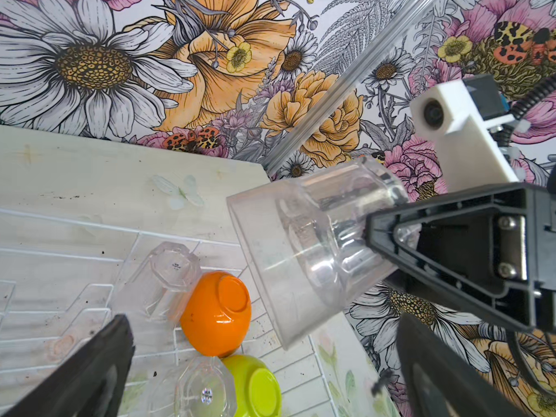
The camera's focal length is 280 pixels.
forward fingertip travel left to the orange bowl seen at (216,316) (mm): 198
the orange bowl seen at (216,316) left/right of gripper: left
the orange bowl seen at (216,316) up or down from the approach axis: down
